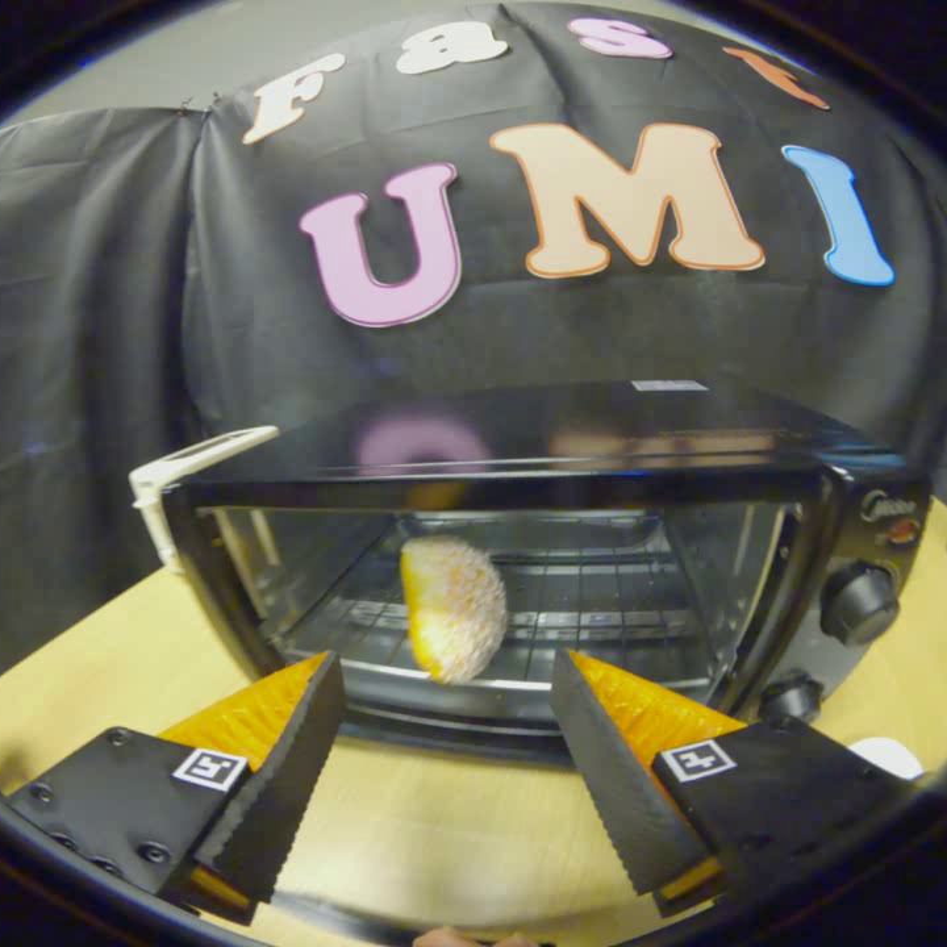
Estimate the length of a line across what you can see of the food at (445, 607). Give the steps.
Actual size ≈ 4.8 cm
Edges: (407, 613), (505, 600)
Size in the image = √((505 - 407)² + (613 - 600)²) = 99 px
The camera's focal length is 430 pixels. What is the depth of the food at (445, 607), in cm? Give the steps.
Depth = focal length × actual size / size in the image = 430 × 4.8 / 99 = 20.8 cm
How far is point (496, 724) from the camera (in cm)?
21.0
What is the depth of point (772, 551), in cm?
12.9
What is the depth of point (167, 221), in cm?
59.9
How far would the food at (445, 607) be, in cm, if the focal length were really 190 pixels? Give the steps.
Depth = focal length × actual size / size in the image = 190 × 4.8 / 99 = 9.2 cm
